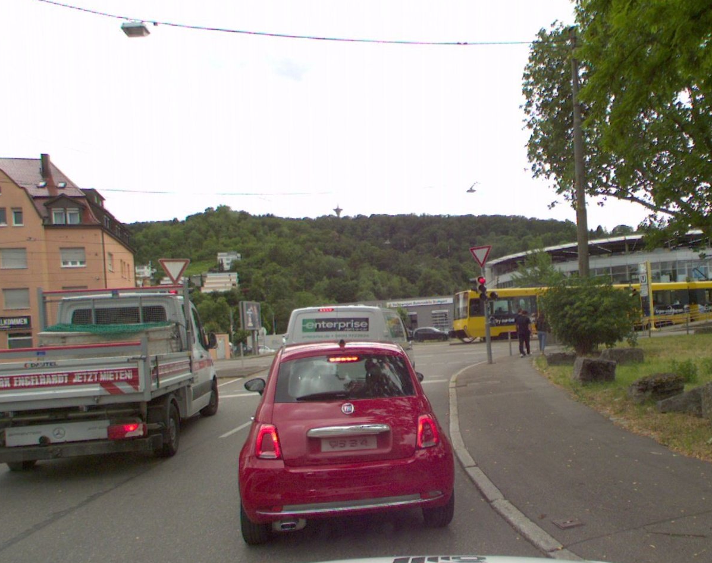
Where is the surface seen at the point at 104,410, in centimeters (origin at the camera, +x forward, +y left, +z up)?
(694, 282, -149)

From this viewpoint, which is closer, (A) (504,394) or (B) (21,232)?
(A) (504,394)

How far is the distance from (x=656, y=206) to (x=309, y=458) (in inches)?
675

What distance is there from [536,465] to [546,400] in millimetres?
4397

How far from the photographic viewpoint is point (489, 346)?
98.4 ft

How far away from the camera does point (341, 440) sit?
13.6ft

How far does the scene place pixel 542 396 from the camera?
33.1ft

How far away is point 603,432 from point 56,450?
254 inches

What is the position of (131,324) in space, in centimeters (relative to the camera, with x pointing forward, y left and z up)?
(918, 329, -68)

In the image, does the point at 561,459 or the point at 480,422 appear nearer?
the point at 561,459

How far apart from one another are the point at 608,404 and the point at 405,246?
2872 centimetres

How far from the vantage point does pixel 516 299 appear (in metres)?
39.4

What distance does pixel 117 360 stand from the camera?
8601 millimetres

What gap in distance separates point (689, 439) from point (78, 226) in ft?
170

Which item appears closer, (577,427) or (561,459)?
(561,459)

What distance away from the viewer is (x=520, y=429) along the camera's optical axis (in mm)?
7551

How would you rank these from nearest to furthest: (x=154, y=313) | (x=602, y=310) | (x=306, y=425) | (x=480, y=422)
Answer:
(x=306, y=425), (x=480, y=422), (x=154, y=313), (x=602, y=310)

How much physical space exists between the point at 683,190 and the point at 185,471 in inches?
251

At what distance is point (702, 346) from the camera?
17.0m

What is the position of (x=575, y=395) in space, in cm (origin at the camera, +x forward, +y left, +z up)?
(976, -396, -201)

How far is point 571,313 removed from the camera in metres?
17.1

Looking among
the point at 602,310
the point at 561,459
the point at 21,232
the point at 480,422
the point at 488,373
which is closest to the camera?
the point at 561,459

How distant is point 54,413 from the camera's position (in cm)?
798
